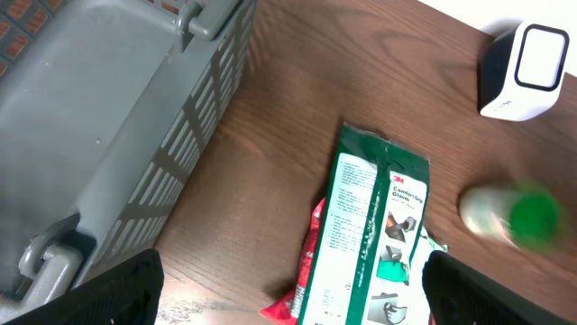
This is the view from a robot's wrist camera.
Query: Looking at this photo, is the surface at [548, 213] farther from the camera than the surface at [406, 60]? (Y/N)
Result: N
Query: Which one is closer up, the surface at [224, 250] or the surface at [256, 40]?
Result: The surface at [224, 250]
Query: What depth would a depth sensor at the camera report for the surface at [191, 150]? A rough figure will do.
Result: 28 centimetres
